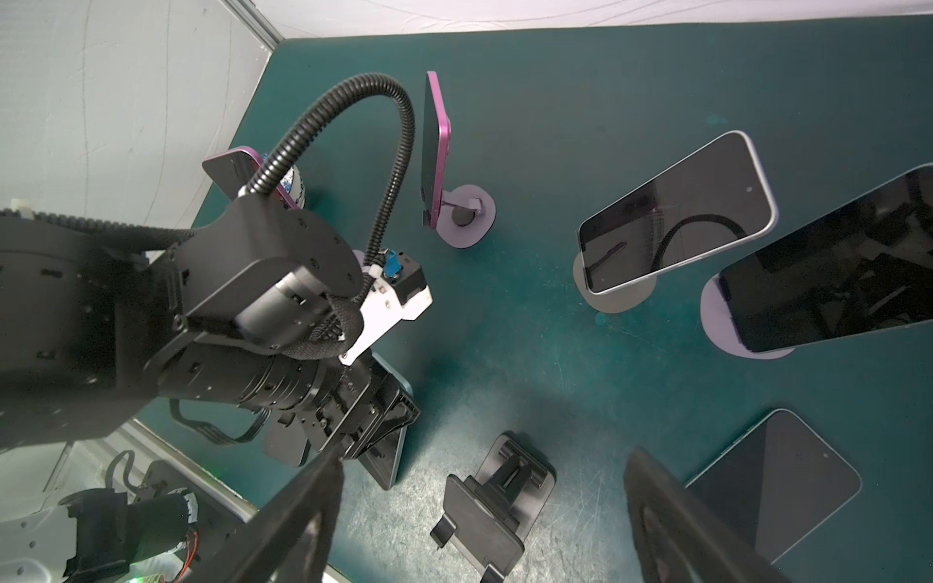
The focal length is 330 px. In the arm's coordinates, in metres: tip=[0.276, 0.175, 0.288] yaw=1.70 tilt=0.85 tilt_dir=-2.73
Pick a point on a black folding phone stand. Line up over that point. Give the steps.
Black folding phone stand: at (493, 505)
Spot straight below the gripper: (558, 426)
Error right in the picture ≈ -0.041 m
Error up in the picture ≈ -0.047 m
Picture right, in the arm's axes = (cos(yaw), sin(yaw)) = (cos(1.70), sin(1.70)) = (-0.129, 0.992)
Picture up, in the arm's axes = (-sin(yaw), cos(yaw)) = (-0.992, -0.129)
Move = error right × picture right + error up × picture up = -0.041 × (-0.129, 0.992) + (-0.047) × (-0.992, -0.129) = (0.052, -0.035) m
Target = tip + move = (0.276, 0.175) + (0.052, -0.035) = (0.328, 0.140) m
Length of the move = √(0.052² + (-0.035)²) = 0.063 m
Lined up before the move (within 0.02 m)? 0.063 ≥ 0.02, so no
